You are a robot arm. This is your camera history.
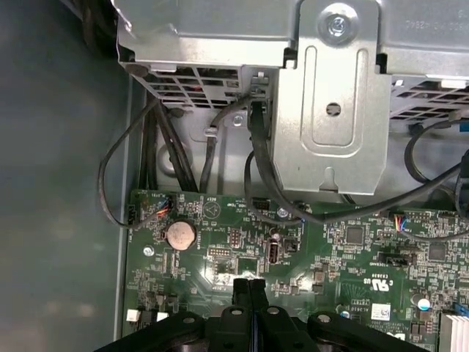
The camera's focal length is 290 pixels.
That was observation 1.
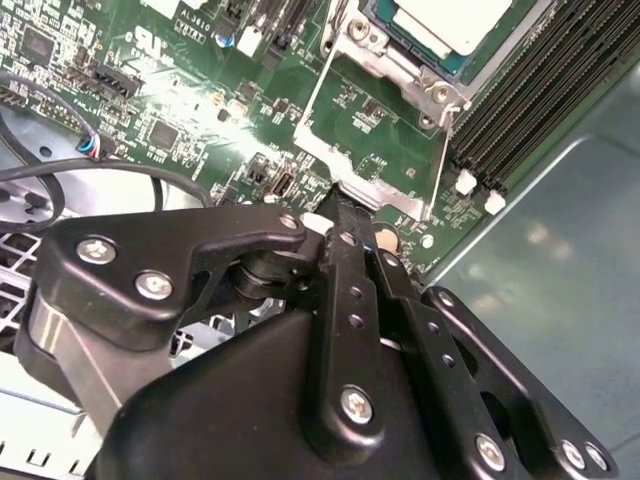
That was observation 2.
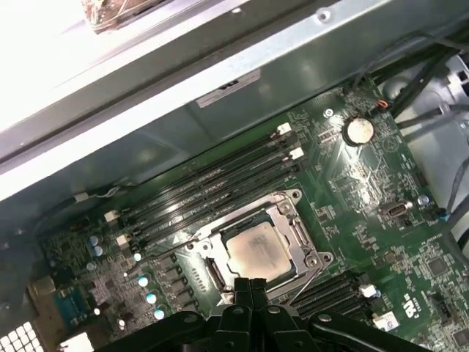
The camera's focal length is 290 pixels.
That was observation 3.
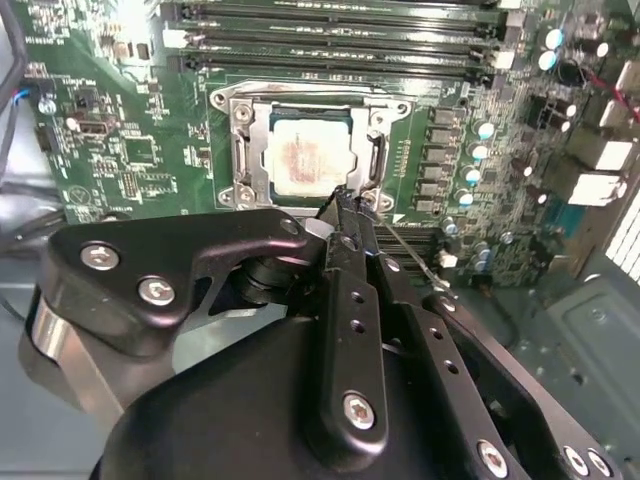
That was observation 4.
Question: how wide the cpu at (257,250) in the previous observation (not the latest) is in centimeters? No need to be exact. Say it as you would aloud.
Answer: Four centimetres.

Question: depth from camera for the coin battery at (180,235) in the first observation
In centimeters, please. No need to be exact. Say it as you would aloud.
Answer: Twenty centimetres.

